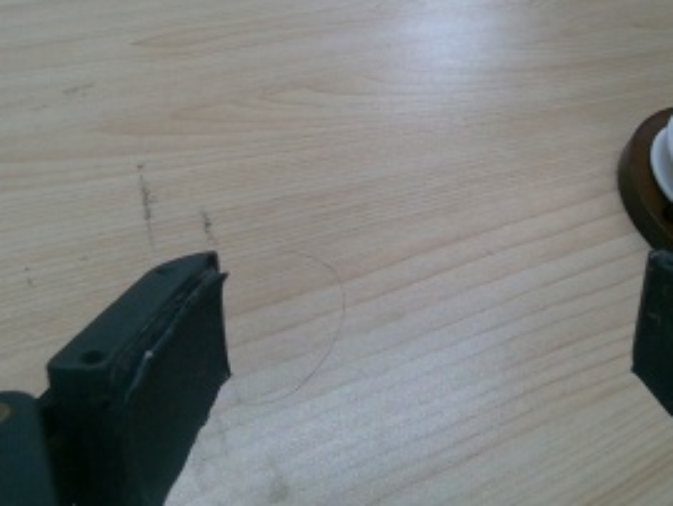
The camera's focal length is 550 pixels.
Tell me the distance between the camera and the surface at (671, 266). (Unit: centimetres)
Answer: From the viewpoint of this photo, the surface at (671, 266) is 8.6 cm away.
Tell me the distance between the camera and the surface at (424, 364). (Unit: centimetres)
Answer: The range from the camera to the surface at (424, 364) is 18.7 cm.
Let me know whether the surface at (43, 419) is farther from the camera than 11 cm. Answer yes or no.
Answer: no
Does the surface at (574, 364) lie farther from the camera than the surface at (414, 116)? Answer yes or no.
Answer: no
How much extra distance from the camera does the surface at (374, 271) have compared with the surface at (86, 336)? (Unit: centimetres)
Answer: Measured from the camera, the surface at (374, 271) sits behind the surface at (86, 336) by 13.5 cm.
